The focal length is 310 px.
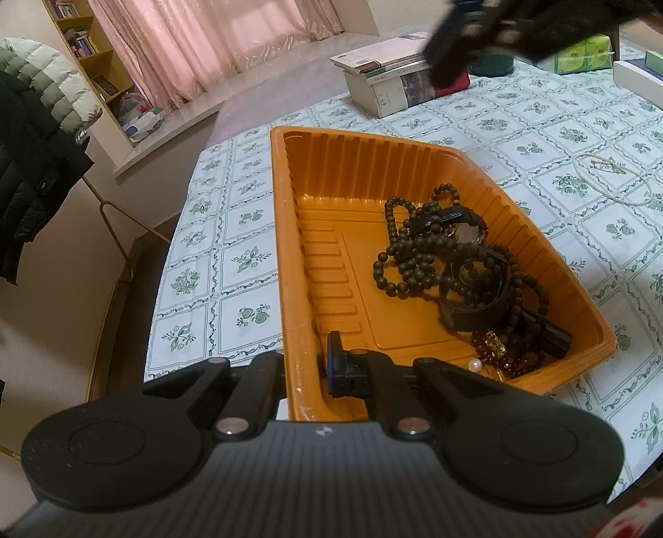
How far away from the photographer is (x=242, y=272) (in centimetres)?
35.9

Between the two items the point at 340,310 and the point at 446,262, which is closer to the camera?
the point at 340,310

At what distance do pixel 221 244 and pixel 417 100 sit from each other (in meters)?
0.438

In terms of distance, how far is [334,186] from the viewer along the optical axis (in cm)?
29.8

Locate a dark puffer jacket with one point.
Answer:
(37, 136)

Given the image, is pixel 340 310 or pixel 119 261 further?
pixel 119 261

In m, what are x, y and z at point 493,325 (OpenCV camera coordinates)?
(0.118, 0.044, 0.190)

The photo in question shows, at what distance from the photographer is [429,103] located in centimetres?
50.2

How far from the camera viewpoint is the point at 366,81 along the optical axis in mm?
469

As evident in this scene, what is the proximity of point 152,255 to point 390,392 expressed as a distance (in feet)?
5.598

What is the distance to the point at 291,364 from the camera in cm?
10.2

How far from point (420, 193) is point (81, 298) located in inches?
54.21

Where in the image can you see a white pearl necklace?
(613, 182)

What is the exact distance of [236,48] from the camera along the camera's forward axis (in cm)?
158.9

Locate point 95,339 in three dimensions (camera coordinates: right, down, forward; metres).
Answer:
(-0.993, 0.339, 1.041)

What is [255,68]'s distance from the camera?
5.274 ft

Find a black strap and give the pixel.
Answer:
(476, 298)

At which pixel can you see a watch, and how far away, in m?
(464, 229), 0.232 m

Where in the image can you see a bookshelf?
(88,62)

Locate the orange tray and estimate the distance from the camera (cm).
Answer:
[285, 232], 15.0 cm

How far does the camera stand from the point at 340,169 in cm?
29.1

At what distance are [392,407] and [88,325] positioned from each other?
1428 millimetres

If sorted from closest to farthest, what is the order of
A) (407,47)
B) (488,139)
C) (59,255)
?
1. (488,139)
2. (407,47)
3. (59,255)
